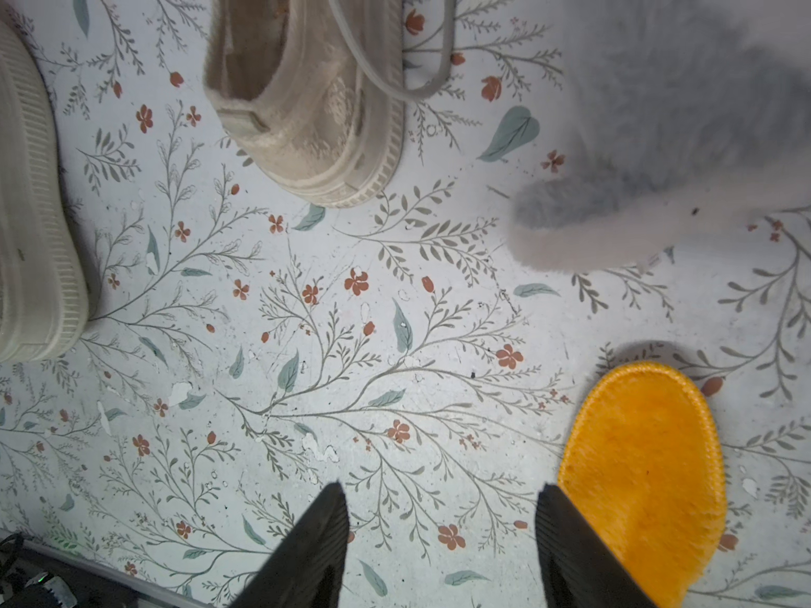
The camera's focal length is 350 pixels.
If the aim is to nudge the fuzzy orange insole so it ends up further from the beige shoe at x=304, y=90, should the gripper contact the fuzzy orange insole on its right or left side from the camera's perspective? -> left
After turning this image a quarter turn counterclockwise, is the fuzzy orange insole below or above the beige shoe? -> above
